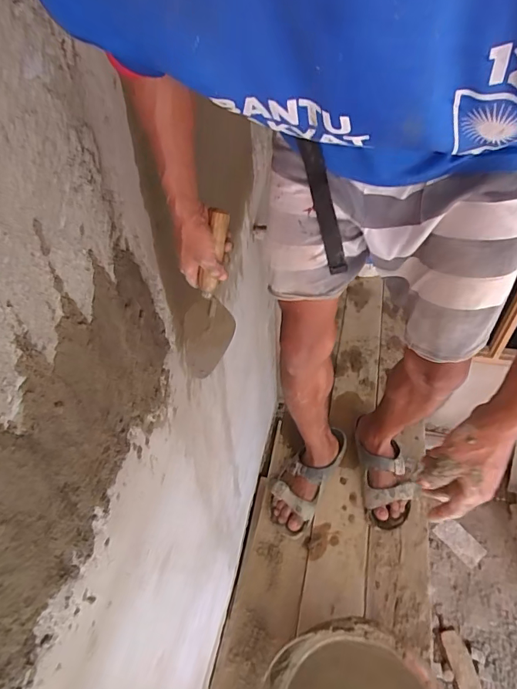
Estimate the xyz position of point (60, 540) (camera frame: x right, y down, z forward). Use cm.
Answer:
(-34.8, 34.6, 74.7)

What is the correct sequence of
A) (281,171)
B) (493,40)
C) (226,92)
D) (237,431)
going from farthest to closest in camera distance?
1. (237,431)
2. (281,171)
3. (226,92)
4. (493,40)

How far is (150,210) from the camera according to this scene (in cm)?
91.0

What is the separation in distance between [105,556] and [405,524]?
64.5cm

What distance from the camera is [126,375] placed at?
0.902 meters

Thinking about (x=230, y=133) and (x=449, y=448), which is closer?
(x=449, y=448)

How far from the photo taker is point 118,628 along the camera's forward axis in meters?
1.032

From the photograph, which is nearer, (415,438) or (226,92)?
(226,92)

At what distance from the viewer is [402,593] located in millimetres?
815

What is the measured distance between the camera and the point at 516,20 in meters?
0.216

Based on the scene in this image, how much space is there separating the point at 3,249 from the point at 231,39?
442 mm

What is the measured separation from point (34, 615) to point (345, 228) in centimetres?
78.7

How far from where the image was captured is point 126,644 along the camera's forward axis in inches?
43.07

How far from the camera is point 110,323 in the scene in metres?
0.816

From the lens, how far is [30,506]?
659 millimetres

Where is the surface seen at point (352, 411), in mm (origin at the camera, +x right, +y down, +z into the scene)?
(244, 172, 1098)

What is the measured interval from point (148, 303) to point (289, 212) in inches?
20.05

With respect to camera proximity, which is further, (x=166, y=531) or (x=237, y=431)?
(x=237, y=431)

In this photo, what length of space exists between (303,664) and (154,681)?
3.291ft

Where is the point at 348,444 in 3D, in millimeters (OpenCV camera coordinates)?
(218, 242, 1025)

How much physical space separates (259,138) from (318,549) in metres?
1.552

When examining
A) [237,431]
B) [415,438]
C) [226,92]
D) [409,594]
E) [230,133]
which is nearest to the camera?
[226,92]

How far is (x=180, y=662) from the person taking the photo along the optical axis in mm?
1639
